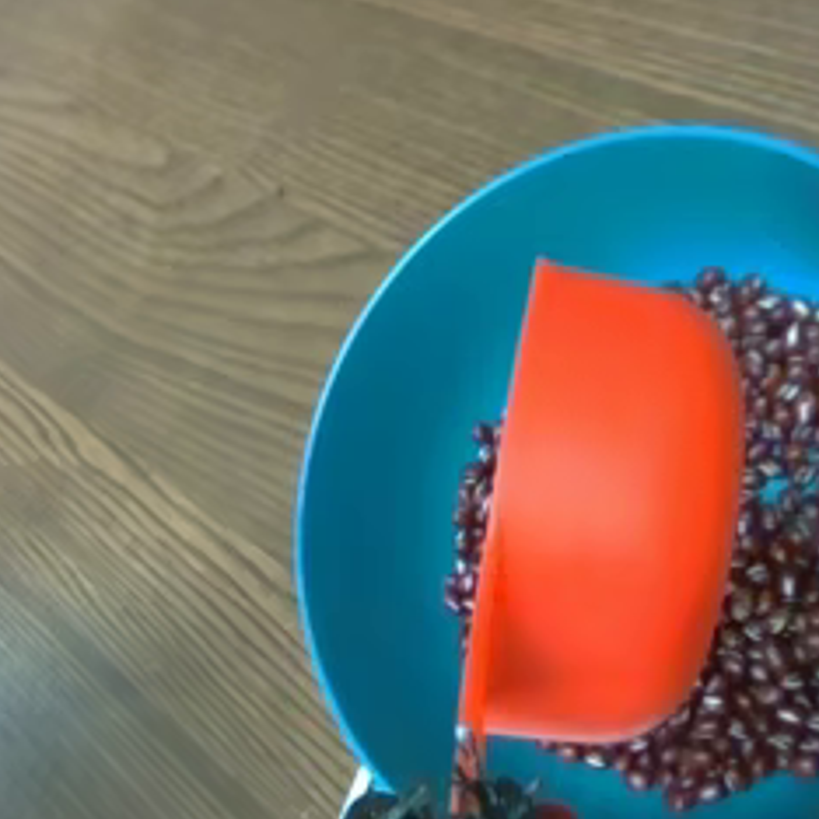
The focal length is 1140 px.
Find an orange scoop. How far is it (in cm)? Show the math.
Pixel: (621, 428)
Edge pixels: (577, 741), (647, 288)
Span in pixels = sqrt((647 - 577)^2 + (741 - 288)^2) = 458 px
Actual span ≈ 5.7 cm
Distance = focal length * actual span / span in pixels = 1140 * 5.7 / 458 = 14.2 cm
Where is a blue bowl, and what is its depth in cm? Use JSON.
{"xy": [642, 204], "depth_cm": 27.8}
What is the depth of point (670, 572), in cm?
12.9
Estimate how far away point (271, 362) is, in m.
0.44
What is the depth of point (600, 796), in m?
0.28
